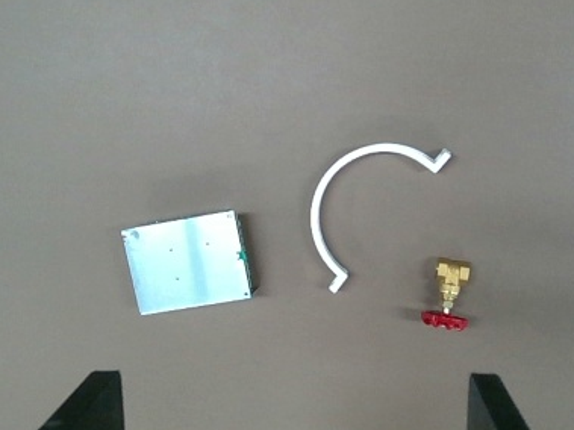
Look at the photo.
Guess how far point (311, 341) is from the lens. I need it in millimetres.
688 mm
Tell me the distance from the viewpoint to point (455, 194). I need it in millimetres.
638 mm
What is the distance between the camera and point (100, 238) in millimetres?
709 mm
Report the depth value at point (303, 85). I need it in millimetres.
646 mm
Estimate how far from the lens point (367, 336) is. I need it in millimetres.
678 mm
